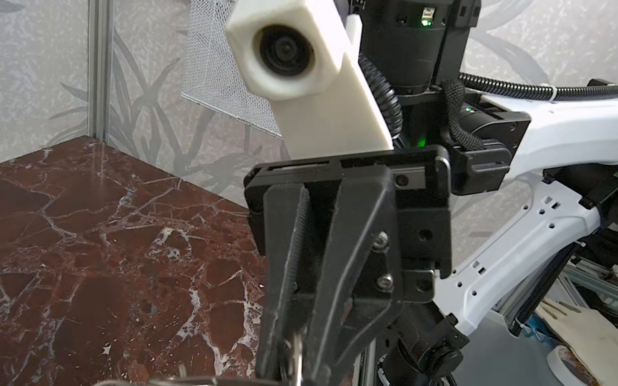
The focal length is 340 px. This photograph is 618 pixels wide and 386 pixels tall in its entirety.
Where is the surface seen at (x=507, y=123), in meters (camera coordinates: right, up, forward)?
(0.142, 0.046, 0.252)

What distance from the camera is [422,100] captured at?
0.216 meters

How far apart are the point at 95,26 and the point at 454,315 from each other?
2.760 ft

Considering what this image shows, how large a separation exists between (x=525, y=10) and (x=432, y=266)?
59.2 centimetres

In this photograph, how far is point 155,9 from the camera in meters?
0.704

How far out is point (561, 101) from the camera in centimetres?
30.7

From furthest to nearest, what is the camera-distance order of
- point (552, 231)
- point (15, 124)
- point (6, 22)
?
point (15, 124), point (6, 22), point (552, 231)

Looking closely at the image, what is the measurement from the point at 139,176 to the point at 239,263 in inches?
12.07

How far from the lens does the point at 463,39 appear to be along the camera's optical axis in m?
0.215

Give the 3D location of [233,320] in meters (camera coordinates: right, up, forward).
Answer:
(-0.113, -0.179, 0.494)

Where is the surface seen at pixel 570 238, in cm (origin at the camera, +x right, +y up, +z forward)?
(29.1, -4.9, 38.7)

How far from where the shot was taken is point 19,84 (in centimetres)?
61.5

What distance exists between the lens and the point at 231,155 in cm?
78.5

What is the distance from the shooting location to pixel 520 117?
10.38 inches

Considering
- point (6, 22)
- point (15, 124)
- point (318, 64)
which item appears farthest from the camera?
point (15, 124)

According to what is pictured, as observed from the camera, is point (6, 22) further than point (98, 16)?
No

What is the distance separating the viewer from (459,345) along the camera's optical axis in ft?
1.395

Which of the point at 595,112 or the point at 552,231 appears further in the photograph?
the point at 552,231

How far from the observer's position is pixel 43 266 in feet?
1.507

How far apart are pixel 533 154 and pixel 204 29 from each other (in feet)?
1.938

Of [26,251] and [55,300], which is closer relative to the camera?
[55,300]

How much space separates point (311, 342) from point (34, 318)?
0.455 meters

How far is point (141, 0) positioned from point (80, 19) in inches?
5.07
